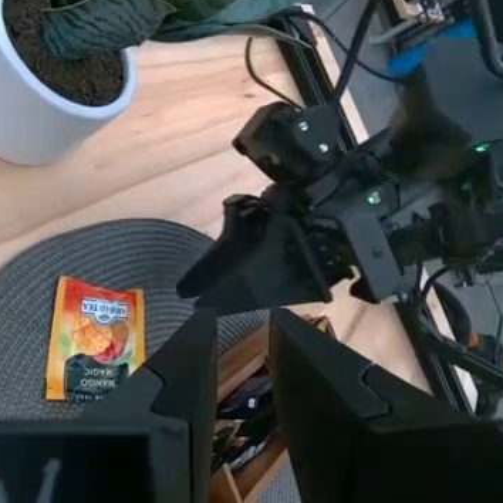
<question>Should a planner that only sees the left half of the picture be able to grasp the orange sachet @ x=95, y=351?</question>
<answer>yes</answer>
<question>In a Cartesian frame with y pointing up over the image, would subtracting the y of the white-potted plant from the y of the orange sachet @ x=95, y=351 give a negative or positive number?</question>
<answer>negative</answer>
